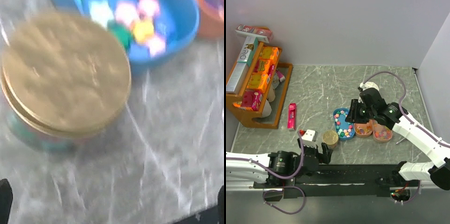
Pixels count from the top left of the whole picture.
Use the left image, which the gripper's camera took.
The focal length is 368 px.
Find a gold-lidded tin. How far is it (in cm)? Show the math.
Location: (66, 72)
Opposite edges: (49, 9), (80, 141)
Size in pixels = √((80 − 49)² + (141 − 9)²) = 136 px
Actual size ≈ 8.8 cm
Depth = focal length × actual size / size in pixels = 368 × 8.8 / 136 = 23.8 cm
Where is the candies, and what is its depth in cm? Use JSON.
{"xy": [131, 11], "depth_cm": 31.7}
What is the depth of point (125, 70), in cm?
24.7
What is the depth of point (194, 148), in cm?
32.5
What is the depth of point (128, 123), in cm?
31.0
